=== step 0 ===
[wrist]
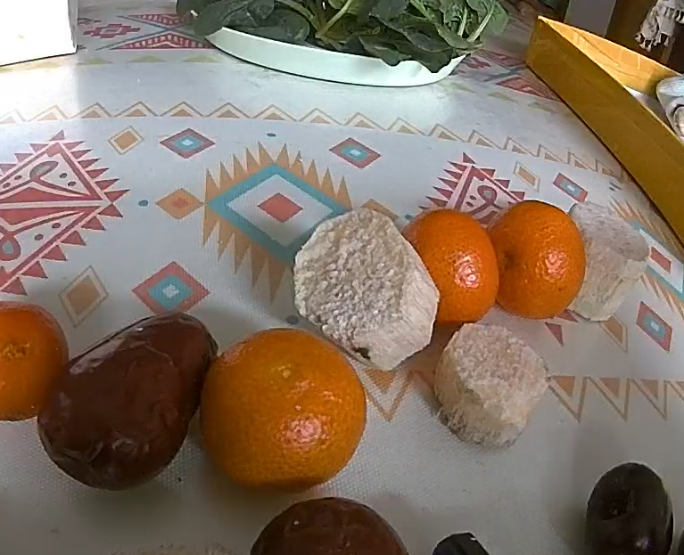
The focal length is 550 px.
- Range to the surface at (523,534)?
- 12.2 cm.
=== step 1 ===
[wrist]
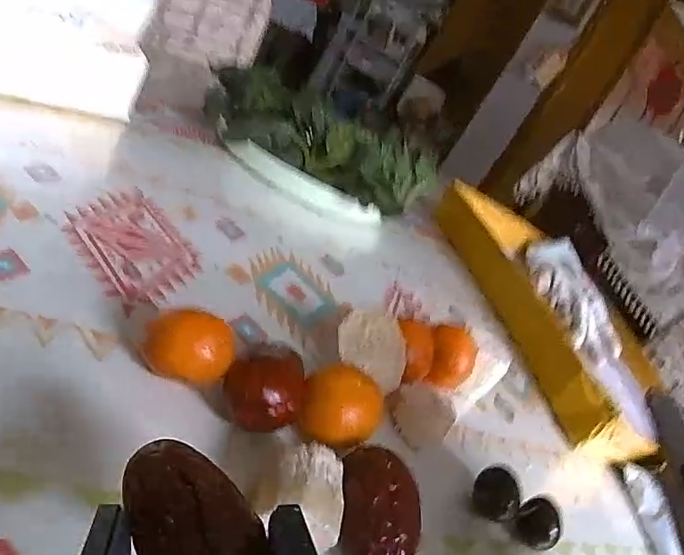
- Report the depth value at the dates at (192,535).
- 10.2 cm.
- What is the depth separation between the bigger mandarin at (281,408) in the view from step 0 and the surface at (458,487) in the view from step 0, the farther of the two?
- 2.6 cm.
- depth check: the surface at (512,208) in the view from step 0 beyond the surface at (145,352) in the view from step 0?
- Yes.
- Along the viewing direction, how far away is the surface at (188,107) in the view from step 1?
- 45.7 cm.
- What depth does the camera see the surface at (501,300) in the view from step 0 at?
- 16.9 cm.
